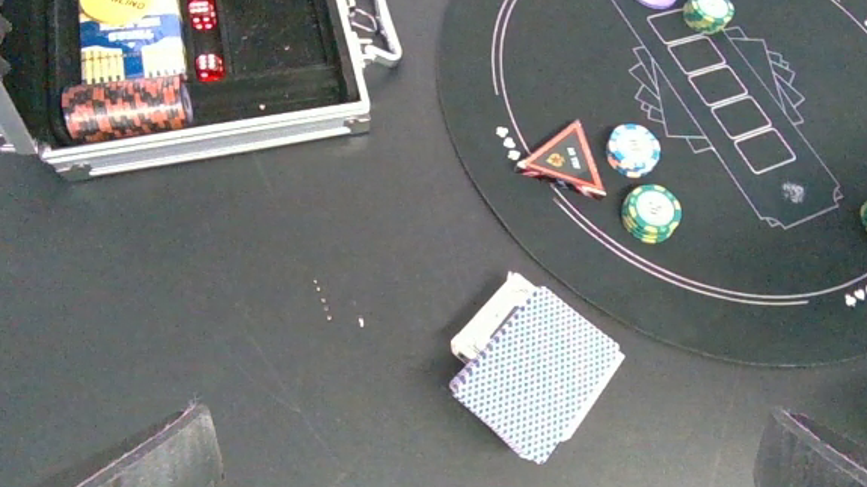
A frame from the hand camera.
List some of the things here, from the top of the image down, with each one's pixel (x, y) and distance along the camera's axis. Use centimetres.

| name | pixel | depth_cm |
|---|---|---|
| red die | [205, 8] | 44.5 |
| red die | [199, 23] | 44.1 |
| red die | [210, 67] | 42.2 |
| orange poker chip stack | [92, 113] | 37.1 |
| red triangular token | [567, 159] | 44.2 |

